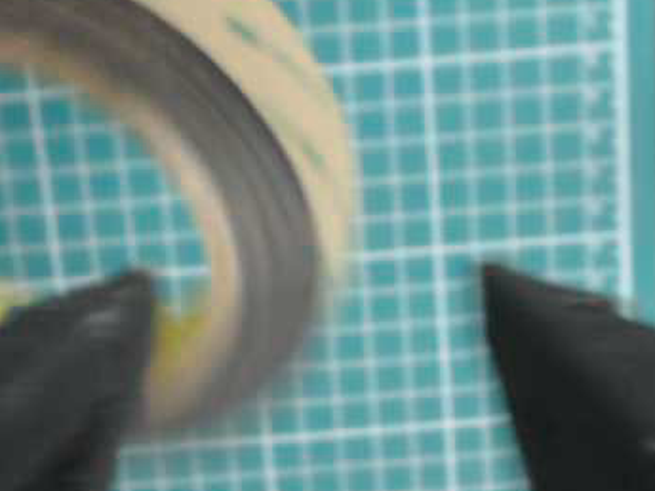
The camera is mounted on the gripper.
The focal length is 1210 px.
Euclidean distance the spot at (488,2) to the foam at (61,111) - 11 cm
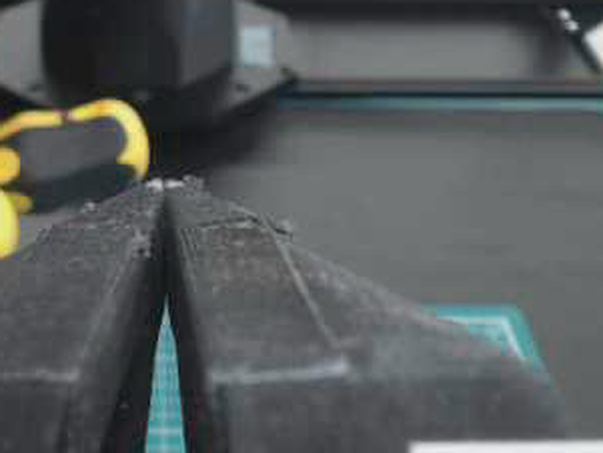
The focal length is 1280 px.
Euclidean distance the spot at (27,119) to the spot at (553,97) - 51 cm
